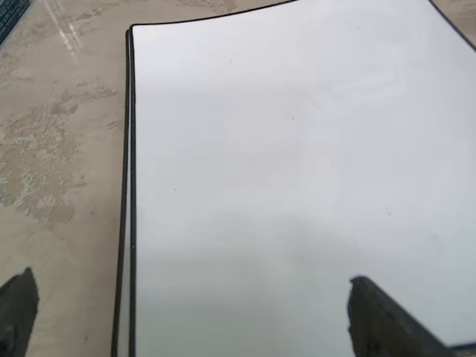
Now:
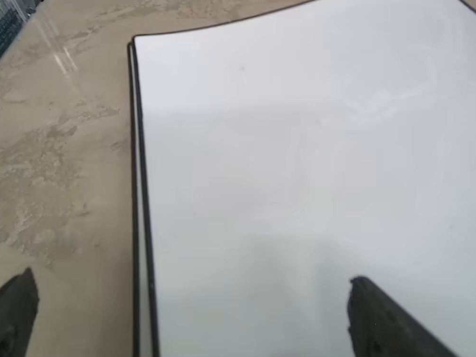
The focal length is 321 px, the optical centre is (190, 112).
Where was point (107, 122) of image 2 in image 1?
[105, 103]
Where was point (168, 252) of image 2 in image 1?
[149, 219]
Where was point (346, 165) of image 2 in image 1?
[309, 154]
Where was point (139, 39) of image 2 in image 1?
[136, 28]
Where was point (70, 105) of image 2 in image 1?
[73, 85]
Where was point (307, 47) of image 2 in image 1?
[290, 44]
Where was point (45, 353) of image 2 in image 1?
[45, 298]
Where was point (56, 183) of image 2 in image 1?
[58, 156]
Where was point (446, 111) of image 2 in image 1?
[404, 111]
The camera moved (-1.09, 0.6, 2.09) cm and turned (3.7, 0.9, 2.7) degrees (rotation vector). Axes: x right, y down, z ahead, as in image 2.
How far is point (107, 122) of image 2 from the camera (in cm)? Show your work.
Match in image 1: (105, 103)
Lens distortion: small
Corrected for the turn = (105, 103) rotated by (-3.7, -0.9, -2.7) degrees = (100, 128)
Disparity in x = 100 - 107 = -7 px, too small to triangulate
Estimated depth ~ 25.5 cm
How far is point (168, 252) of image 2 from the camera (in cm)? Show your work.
Match in image 1: (149, 219)
Lens distortion: small, but non-square pixels can throw off triangulation
Estimated depth ~ 13.5 cm
